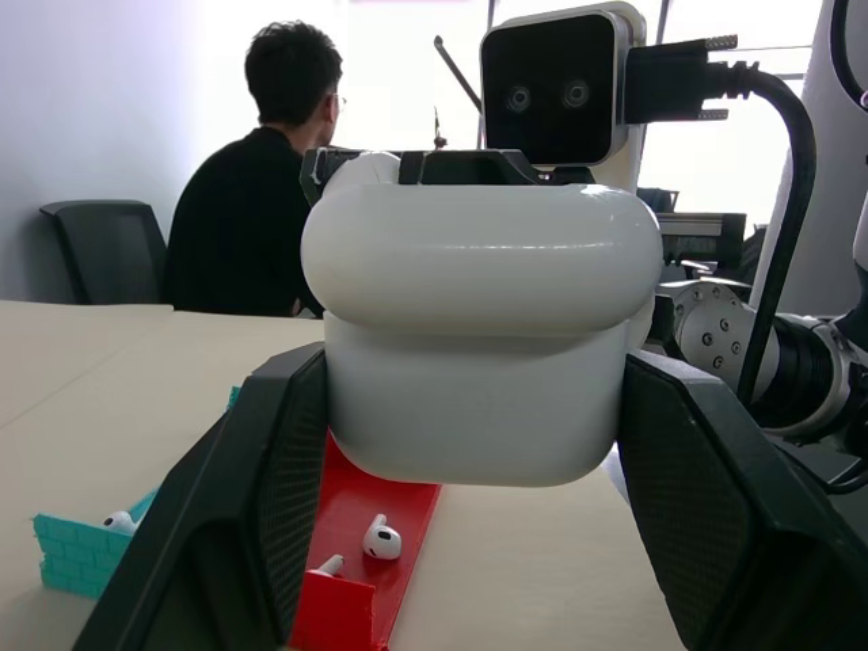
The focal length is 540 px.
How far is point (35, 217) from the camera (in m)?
0.981
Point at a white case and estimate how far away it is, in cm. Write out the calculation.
Location: (482, 354)
Endpoints: (325, 308), (627, 351)
Size in the image = sqrt((627 - 325)^2 + (351 - 308)^2) = 305 px
Actual size ≈ 4.8 cm
Distance from the camera = focal length * actual size / size in the image = 540 * 4.8 / 305 = 8.5 cm
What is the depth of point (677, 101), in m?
0.153
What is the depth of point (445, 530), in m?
0.301
